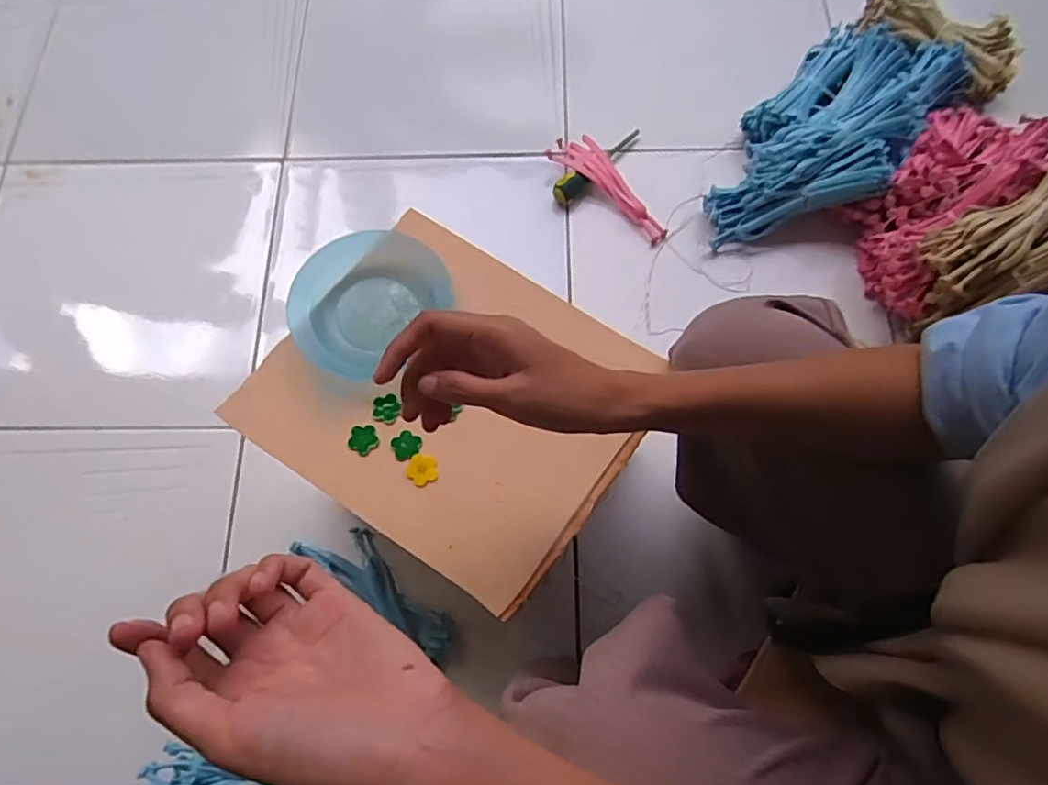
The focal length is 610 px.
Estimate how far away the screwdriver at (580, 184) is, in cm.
84.6
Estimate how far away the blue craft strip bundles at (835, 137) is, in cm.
80.2
